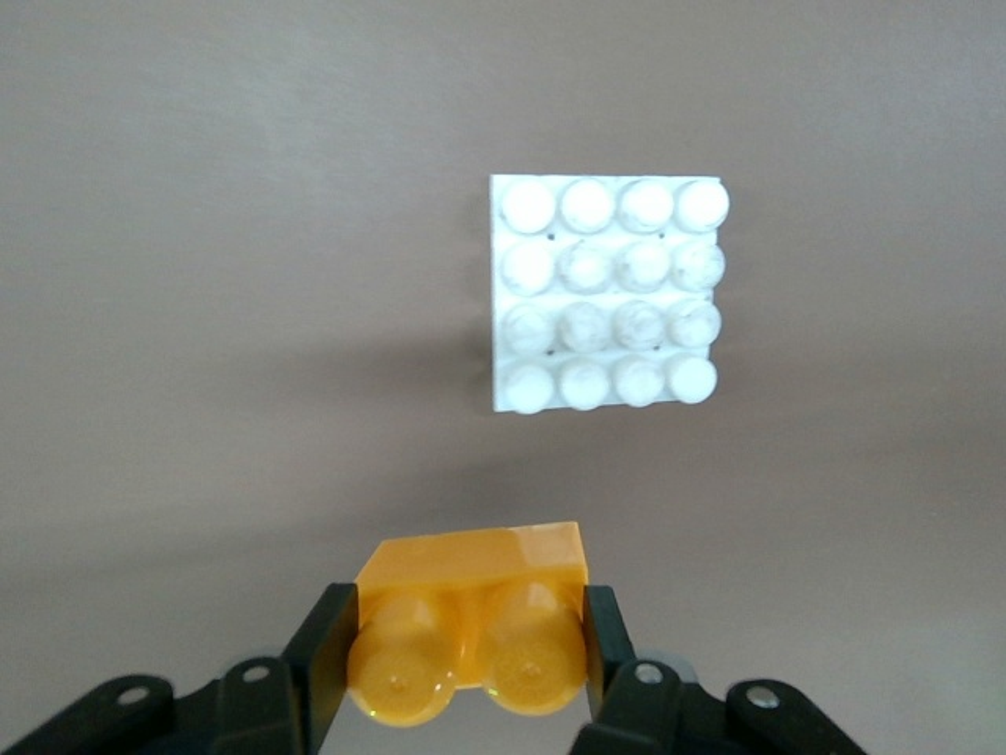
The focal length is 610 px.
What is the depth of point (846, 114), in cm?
34.6
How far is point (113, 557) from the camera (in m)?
0.33
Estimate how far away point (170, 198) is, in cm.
29.7
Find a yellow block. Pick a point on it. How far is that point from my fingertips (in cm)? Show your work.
Where the fingertips would meet: at (469, 614), depth ≈ 16.4 cm
Yellow block: at (480, 606), depth ≈ 15.0 cm
Forward = object depth − fingertip depth = 15.0 − 16.4 = -1.4 cm
Right of the fingertips ≈ 0.3 cm
Down from the fingertips ≈ -0.7 cm
Straight-line distance = √(forward² + right² + down²) = √((-1.4)² + 0.3² + (-0.7)²) = 1.6 cm
